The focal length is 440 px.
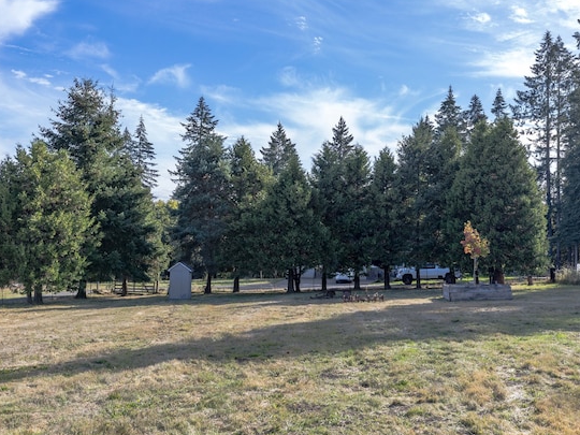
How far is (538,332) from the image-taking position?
36.7 feet

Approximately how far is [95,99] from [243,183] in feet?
36.8

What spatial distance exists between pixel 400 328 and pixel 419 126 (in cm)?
2289

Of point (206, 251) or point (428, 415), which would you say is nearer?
point (428, 415)

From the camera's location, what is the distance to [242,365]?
8.21 metres

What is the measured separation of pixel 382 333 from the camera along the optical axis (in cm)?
1146

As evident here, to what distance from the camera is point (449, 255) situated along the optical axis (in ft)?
91.3

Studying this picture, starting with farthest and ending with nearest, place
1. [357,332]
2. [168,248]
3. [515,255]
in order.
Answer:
[168,248]
[515,255]
[357,332]

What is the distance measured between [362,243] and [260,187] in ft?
26.9

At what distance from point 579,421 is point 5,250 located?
78.5 ft

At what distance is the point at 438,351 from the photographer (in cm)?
904

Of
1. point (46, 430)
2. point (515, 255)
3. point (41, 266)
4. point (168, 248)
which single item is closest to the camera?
point (46, 430)

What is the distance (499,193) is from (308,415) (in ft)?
82.7

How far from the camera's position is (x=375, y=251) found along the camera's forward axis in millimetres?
28613

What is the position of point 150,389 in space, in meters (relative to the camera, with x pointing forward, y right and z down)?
(6.68, -2.12, 2.61)

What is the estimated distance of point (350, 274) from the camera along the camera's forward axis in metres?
34.5

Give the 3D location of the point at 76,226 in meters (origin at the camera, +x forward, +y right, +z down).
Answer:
(23.44, -11.47, 0.46)

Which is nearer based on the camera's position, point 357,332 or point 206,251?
point 357,332

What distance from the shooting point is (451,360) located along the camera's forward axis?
8.26m

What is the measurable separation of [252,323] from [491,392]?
28.8 ft

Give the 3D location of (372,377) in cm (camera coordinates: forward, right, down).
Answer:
(719, 132, 258)

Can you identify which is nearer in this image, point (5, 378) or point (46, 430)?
point (46, 430)

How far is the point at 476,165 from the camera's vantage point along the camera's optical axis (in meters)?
28.1
